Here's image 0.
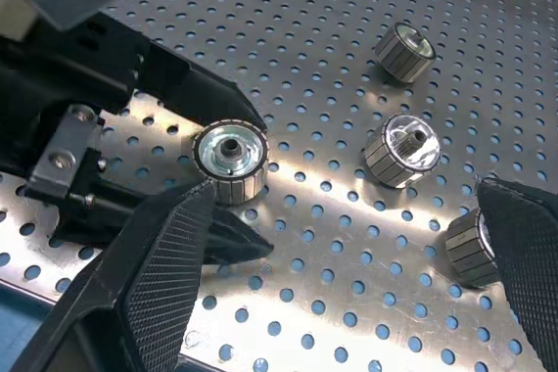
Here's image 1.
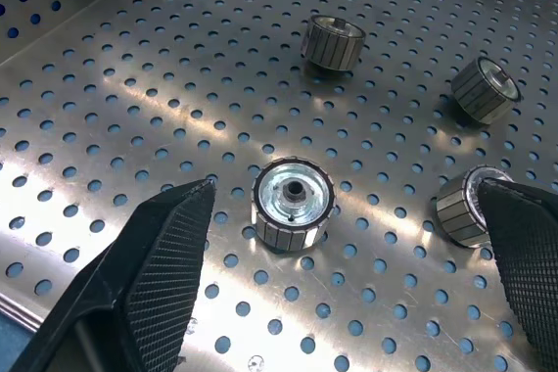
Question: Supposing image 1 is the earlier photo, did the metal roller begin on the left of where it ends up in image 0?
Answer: no

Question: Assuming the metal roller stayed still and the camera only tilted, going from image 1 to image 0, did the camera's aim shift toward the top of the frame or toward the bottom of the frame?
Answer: toward the top of the frame

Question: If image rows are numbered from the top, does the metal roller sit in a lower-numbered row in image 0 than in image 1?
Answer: no

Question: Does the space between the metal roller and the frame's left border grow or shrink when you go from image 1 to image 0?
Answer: shrink

